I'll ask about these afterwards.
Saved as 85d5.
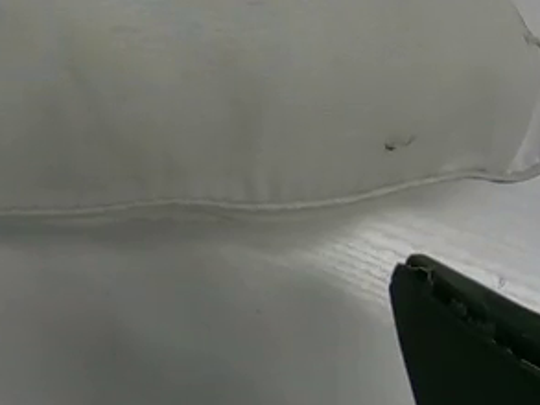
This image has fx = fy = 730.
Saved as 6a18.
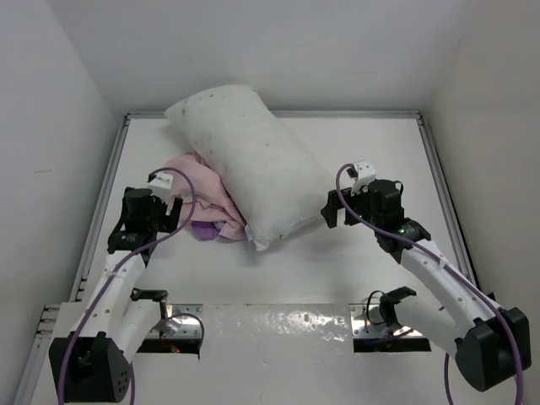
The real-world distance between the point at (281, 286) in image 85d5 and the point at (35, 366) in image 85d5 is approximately 4.1 in.
